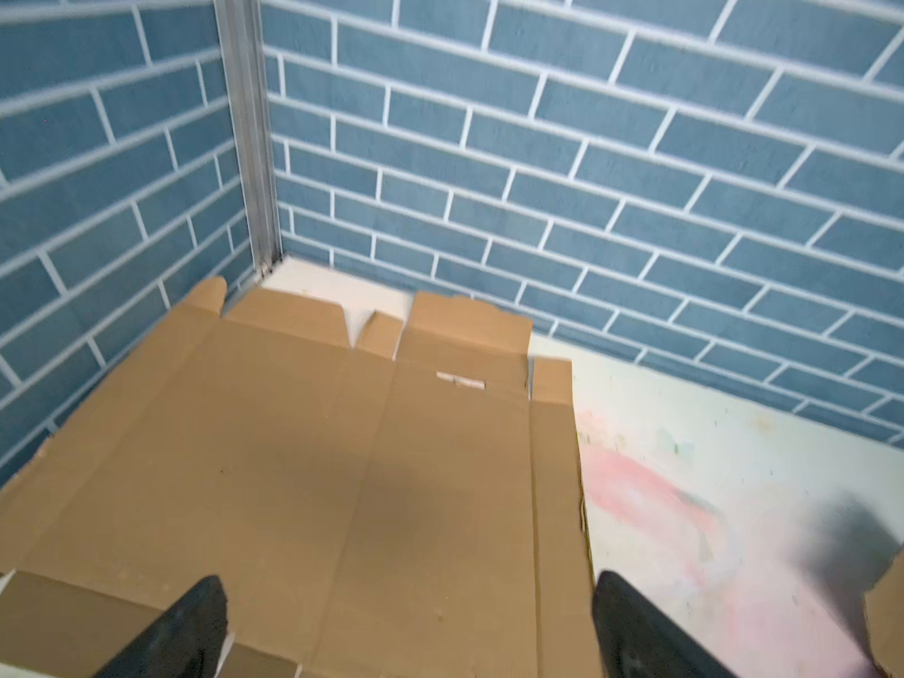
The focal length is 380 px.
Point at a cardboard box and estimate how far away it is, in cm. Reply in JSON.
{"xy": [365, 478], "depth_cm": 34.6}
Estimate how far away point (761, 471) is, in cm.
42.3
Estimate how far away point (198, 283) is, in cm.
47.2
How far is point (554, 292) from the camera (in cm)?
51.8
